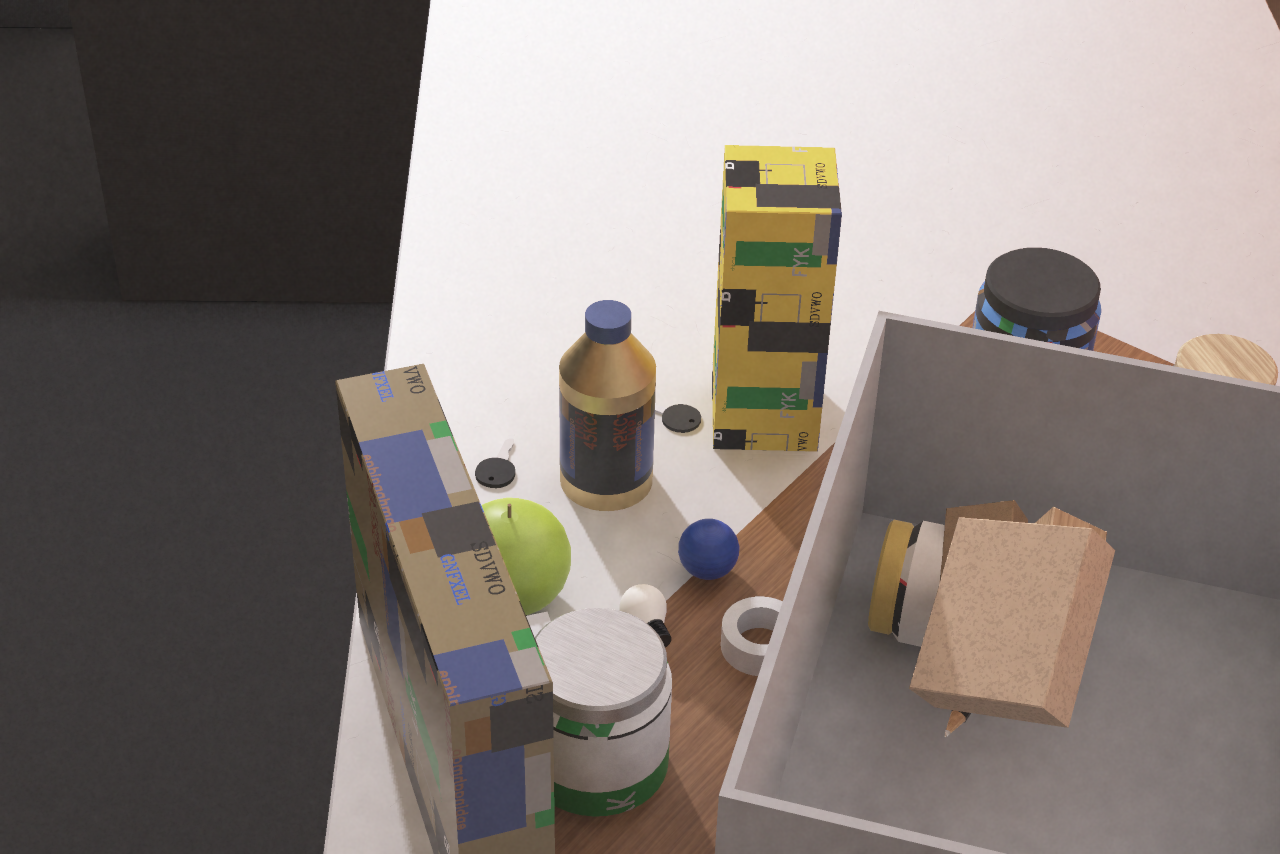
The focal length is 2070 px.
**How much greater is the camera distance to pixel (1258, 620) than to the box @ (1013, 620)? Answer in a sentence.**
My estimate is 0.19 m.

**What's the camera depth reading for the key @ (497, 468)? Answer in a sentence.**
I'd say 1.43 m.

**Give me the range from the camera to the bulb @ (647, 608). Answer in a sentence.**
The bulb @ (647, 608) sits about 1.30 m away.

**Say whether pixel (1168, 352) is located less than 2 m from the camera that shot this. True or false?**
true

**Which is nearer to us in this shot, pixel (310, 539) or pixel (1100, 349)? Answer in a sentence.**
Pixel (1100, 349) is in front.

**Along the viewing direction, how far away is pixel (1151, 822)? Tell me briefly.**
1.21 m from the camera.

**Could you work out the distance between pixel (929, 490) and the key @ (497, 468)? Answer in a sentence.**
It's about 0.30 m.

